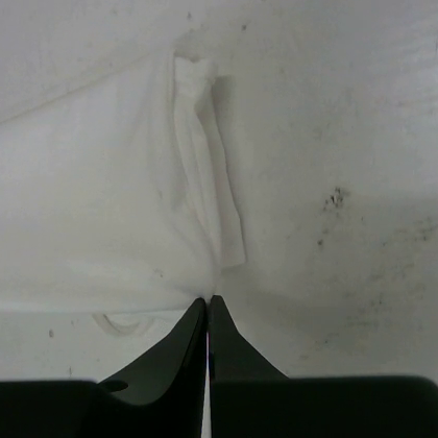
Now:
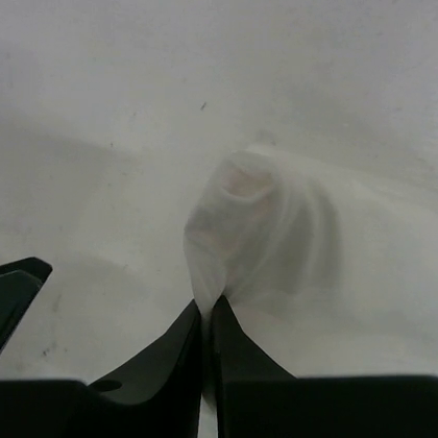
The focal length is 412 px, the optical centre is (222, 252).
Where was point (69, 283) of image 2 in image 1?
out of view
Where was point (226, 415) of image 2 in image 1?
on the gripper
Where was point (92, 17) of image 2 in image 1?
out of view
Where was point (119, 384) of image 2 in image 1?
on the gripper
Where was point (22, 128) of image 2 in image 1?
out of view
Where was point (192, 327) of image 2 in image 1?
on the gripper
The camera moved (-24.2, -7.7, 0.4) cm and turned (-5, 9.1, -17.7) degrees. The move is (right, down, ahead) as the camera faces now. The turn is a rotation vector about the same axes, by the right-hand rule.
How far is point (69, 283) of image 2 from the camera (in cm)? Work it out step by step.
Same point in image 1: out of view, so can't triangulate
Estimated depth ≈ 32.7 cm
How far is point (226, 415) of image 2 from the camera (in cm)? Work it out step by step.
Same point in image 1: it moves with the camera, so can't triangulate
Estimated depth ≈ 3.3 cm
